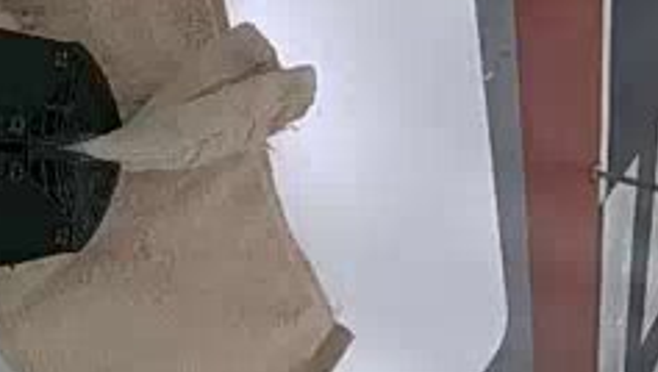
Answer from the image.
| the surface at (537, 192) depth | 115 inches |
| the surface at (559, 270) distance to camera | 135 inches |
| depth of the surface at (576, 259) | 141 inches |
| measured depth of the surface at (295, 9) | 14 inches |
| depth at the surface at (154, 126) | 11 inches |
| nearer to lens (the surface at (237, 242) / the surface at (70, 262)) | the surface at (70, 262) |
